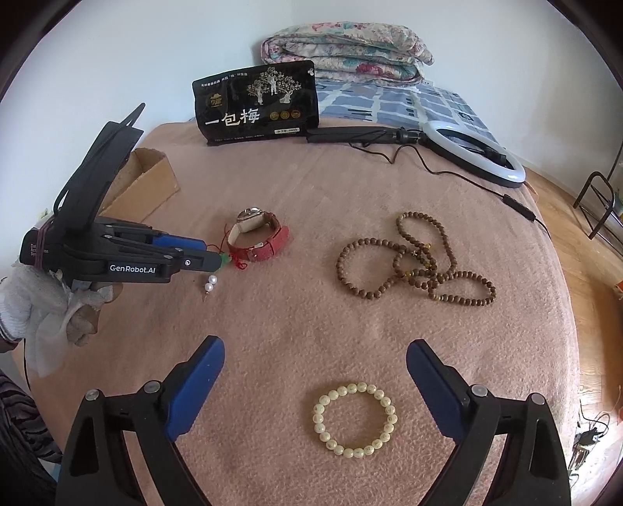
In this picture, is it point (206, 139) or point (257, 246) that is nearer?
point (257, 246)

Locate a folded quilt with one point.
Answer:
(346, 50)

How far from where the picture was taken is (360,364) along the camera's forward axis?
0.568 feet

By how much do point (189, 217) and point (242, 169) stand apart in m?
0.119

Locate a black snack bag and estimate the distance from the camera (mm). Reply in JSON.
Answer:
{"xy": [257, 103], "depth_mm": 352}

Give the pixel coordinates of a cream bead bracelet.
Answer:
(355, 418)

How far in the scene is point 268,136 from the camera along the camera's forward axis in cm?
39.7

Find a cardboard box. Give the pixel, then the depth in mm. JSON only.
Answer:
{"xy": [146, 181], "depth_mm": 257}

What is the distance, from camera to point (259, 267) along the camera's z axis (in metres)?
0.228

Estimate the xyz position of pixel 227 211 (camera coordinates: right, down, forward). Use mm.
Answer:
(-107, -74, 280)

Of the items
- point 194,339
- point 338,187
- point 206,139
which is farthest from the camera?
point 206,139

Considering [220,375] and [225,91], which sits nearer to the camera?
[220,375]

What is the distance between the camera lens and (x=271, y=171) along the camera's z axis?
32.8 centimetres

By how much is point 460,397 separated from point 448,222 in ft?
0.824

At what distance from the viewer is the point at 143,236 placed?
187mm

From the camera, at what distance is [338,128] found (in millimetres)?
363

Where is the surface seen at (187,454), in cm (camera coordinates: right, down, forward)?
(-9.9, 14.5, 12.8)

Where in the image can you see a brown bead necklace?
(414,259)

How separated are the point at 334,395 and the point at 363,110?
657 millimetres

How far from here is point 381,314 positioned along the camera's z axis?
0.641ft

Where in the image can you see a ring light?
(473,150)

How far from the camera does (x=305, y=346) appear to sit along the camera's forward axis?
7.20 inches

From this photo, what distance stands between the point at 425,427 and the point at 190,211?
1.153 ft
